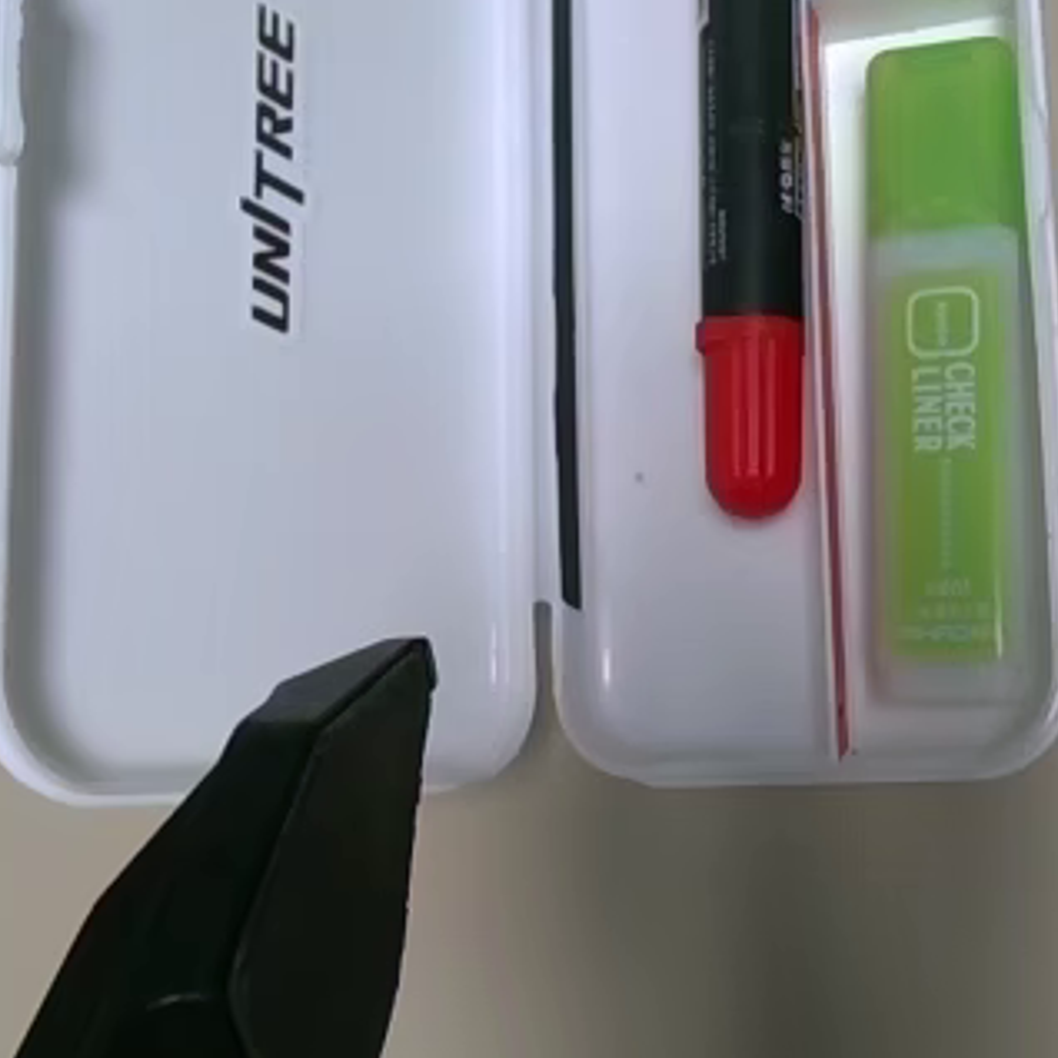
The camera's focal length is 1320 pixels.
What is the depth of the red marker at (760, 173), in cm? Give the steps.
Physical size ~ 1.7 cm
Edge pixels: (700, 173), (800, 173)
Size in pixels = 800 - 700 = 100 px
Depth = focal length * physical size / size in pixels = 1320 * 1.7 / 100 = 22.4 cm
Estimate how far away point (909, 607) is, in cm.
21.5
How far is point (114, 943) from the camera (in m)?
0.08
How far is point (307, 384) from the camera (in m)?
0.21
